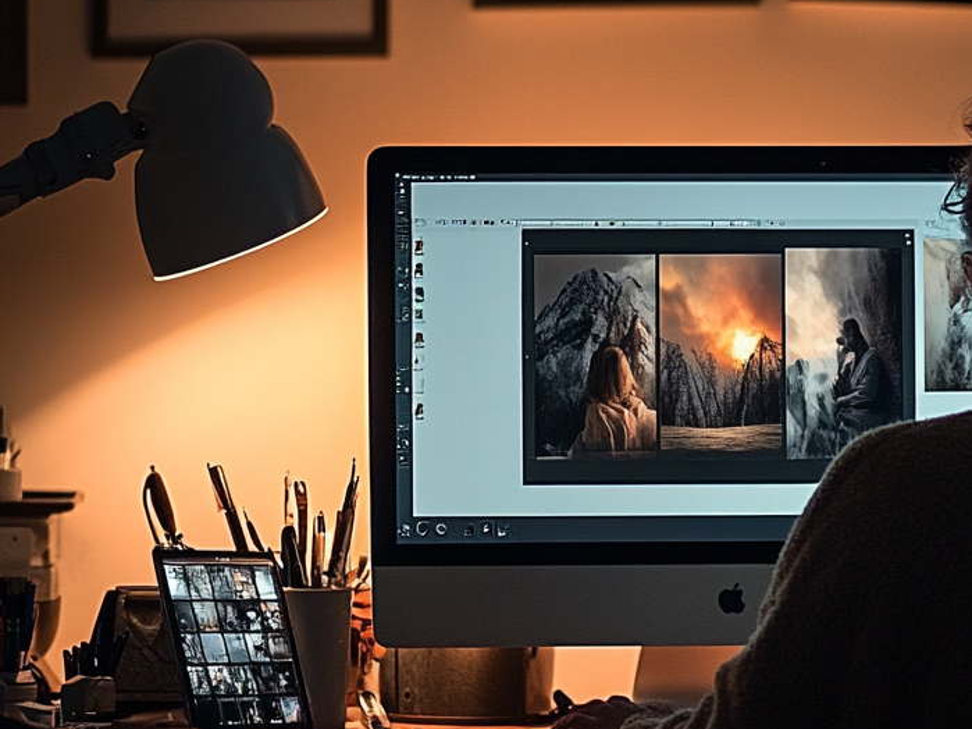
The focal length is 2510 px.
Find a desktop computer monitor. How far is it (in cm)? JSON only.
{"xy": [637, 373], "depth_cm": 229.7}
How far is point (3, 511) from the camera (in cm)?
251.9
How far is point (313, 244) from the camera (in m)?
2.627
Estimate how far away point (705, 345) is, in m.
2.298
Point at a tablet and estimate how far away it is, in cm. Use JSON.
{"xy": [232, 643], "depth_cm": 226.9}
